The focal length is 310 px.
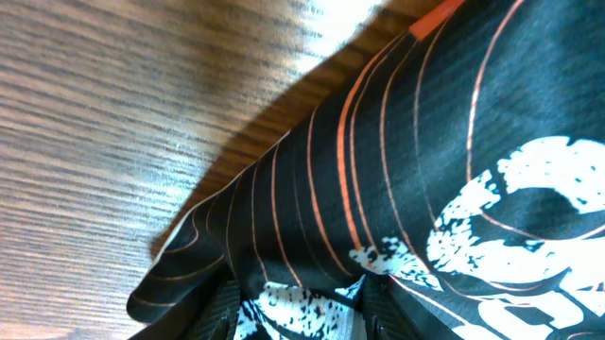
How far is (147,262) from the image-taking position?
0.113 metres

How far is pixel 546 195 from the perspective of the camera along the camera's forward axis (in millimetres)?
82

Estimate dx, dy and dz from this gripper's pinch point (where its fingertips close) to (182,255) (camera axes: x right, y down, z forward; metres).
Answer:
(-0.038, -0.006, 0.004)

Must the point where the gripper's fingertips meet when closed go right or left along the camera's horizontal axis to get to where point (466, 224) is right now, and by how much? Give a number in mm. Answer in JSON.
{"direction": "right", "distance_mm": 45}

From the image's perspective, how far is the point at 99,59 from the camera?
77 millimetres

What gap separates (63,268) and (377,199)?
11.5cm

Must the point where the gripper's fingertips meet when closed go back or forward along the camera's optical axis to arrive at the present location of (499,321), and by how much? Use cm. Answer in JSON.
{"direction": "forward", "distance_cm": 2.0}

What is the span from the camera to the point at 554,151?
0.254ft

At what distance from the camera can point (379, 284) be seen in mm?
80

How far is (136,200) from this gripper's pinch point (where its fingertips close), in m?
0.058

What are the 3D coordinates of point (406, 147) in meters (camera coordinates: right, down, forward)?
(0.025, -0.006, 0.075)

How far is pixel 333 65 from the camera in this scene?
8.3cm

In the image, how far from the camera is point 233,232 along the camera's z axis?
0.296 ft

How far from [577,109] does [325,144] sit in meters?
0.062

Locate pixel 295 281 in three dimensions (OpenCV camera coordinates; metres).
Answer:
(-0.002, 0.032, 0.088)

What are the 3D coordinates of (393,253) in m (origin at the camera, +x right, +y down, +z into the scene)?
(0.025, 0.023, 0.085)

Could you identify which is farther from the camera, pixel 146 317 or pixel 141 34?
pixel 146 317

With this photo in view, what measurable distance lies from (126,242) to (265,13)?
8.9 cm

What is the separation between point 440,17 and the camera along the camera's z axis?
0.073 metres

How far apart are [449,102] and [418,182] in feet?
0.067

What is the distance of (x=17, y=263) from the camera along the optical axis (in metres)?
0.107

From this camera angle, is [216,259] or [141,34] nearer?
[141,34]

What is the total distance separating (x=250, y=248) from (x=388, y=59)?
64 mm

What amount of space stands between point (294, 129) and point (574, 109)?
2.74 inches
